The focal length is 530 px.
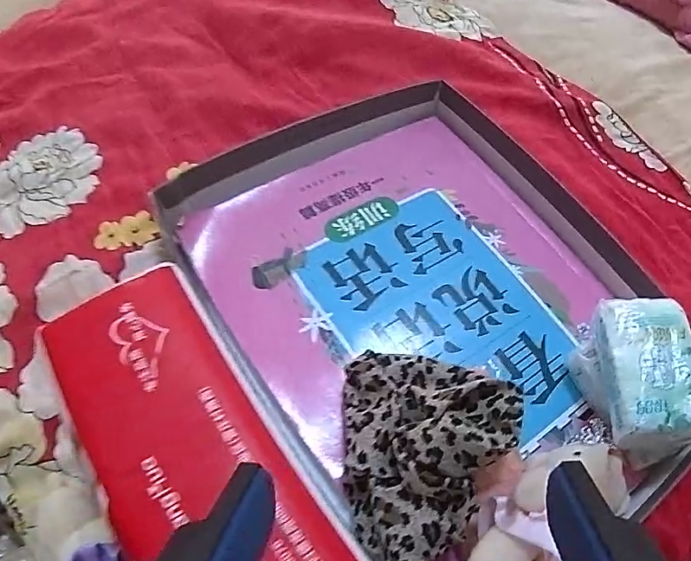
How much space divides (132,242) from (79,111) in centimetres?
16.7

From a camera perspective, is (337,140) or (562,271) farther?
(337,140)

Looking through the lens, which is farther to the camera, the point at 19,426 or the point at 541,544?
the point at 19,426

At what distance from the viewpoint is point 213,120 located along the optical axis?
1.269 feet

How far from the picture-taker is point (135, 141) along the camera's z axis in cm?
37.6

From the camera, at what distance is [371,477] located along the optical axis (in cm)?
22.2

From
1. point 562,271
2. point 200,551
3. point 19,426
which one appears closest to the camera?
point 200,551

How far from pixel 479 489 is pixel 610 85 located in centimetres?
41.8

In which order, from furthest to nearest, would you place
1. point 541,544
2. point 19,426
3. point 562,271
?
point 562,271 > point 19,426 > point 541,544

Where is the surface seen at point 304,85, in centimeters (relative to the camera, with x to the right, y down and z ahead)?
(-3.6, -15.7, 40.8)

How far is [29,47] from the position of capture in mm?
440

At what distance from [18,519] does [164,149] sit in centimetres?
26.7

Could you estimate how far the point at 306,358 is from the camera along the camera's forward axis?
281 millimetres

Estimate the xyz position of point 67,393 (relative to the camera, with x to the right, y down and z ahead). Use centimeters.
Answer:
(-10.8, 4.0, 18.1)

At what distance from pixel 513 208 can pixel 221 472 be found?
0.855 ft

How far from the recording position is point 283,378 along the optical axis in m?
0.274

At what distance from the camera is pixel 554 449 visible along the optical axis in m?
0.235

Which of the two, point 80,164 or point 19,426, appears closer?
point 19,426

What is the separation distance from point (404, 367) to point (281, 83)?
27.2 cm

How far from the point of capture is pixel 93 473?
167 millimetres

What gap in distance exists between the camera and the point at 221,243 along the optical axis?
1.038ft

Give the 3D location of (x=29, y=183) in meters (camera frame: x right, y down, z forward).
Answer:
(-0.244, -0.079, 0.353)

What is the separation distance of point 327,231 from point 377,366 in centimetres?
11.0
